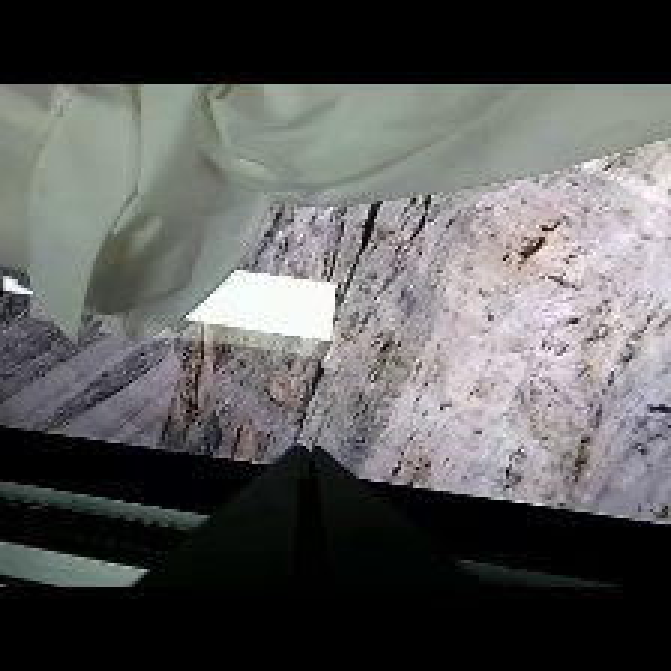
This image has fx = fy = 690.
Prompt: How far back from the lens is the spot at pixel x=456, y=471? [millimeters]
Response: around 403 millimeters

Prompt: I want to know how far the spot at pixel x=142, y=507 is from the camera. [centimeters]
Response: around 46.1 centimeters

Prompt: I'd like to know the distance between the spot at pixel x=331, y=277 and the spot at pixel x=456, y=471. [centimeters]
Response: around 13.6 centimeters

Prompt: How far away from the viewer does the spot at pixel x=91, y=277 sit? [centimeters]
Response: around 40.5 centimeters

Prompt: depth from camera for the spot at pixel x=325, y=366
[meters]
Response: around 0.412 meters

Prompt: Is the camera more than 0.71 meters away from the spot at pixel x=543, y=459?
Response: nope

